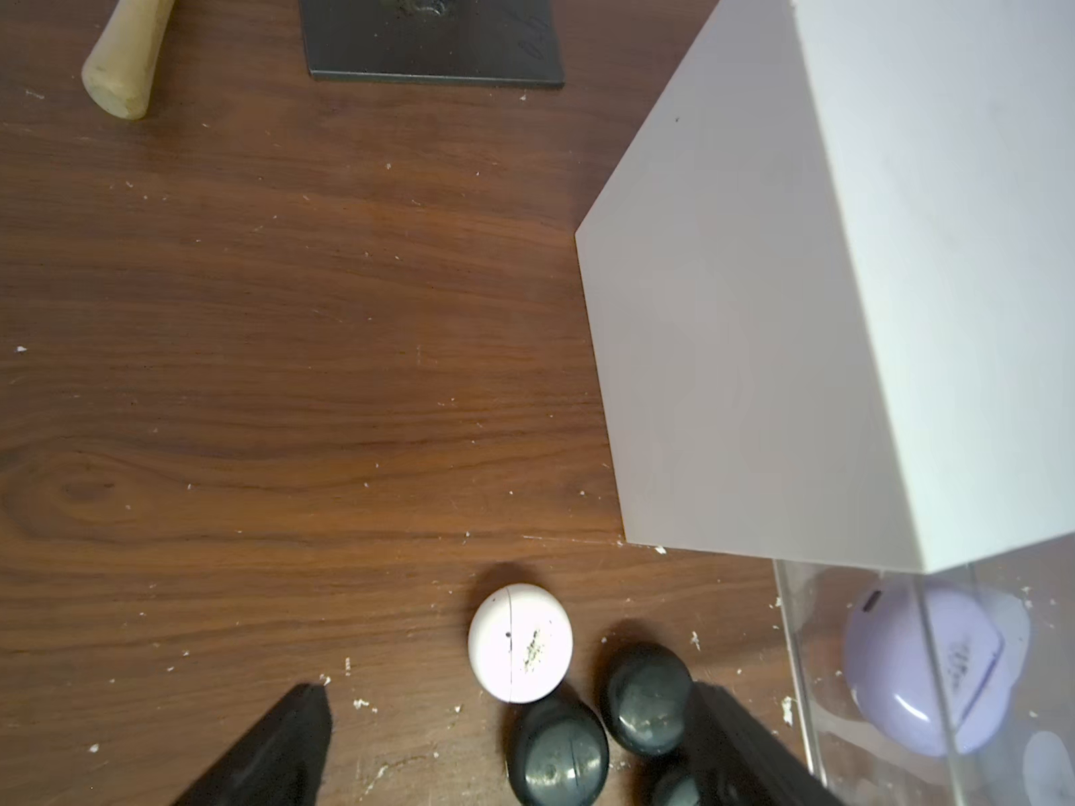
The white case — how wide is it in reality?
~1.9 inches
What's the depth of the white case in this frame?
~8.0 inches
